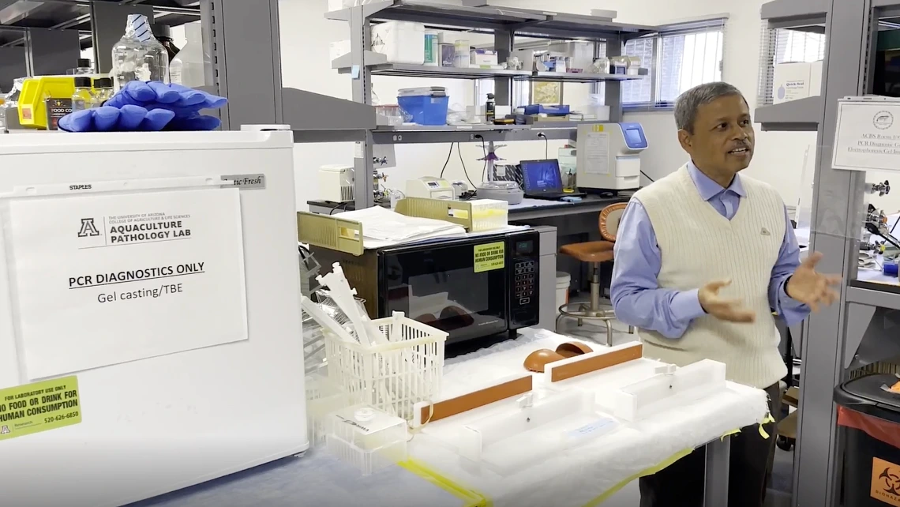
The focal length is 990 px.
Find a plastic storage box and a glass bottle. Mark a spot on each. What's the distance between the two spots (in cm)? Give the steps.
Plastic storage box: pixel (366, 437), depth: about 147.2 cm
Glass bottle: pixel (139, 55), depth: about 167.8 cm
Gap across the image: about 73.1 cm
Depth gap = 167.8 - 147.2 = 20.6 cm
Distance = sqrt(gap across the image^2 + depth gap^2) = sqrt(73.1^2 + 20.6^2) = 75.9 cm
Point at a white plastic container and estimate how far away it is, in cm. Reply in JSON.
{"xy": [391, 366], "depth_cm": 161.6}
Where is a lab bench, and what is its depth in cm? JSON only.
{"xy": [514, 212], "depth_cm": 441.4}
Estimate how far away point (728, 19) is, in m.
5.265
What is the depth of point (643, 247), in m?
2.101
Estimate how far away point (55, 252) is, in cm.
128.0
